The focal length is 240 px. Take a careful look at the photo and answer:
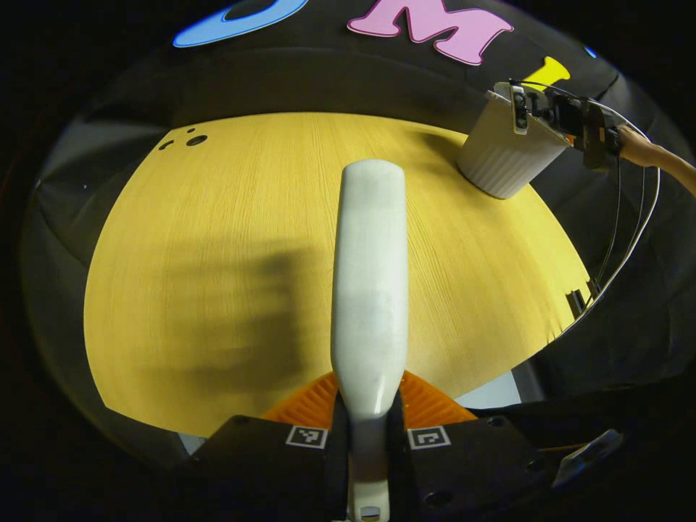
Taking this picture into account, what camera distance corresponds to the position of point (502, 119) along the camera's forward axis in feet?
0.95

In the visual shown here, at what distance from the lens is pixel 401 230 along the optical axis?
12.1cm

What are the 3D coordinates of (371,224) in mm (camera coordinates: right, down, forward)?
(12, -22, 119)

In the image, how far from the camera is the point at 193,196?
306 mm

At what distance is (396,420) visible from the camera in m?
0.08

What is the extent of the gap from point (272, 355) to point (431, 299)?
0.676 ft

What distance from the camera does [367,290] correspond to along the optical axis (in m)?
0.11

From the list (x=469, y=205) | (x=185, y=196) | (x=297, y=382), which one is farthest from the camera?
(x=469, y=205)

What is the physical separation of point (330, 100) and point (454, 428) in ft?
2.34

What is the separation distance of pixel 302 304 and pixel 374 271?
162 mm

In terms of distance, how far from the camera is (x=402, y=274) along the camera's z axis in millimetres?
114

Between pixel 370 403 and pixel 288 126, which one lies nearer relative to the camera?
pixel 370 403

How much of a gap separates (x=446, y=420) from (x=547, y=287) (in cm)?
42.5

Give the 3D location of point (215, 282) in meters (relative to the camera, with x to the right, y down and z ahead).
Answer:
(-0.159, 0.028, 0.245)

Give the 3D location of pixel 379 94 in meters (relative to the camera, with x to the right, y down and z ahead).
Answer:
(0.070, -0.508, 0.466)

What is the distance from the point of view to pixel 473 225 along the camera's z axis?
37.2 centimetres

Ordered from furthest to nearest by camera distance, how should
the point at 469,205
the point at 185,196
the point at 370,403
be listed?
1. the point at 469,205
2. the point at 185,196
3. the point at 370,403

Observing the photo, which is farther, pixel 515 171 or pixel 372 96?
pixel 372 96

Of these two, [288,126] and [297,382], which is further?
[288,126]

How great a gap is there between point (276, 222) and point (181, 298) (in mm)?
169

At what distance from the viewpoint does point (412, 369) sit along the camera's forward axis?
0.23 meters

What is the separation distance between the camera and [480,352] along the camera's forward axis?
0.804 ft

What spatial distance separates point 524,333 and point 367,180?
346 millimetres
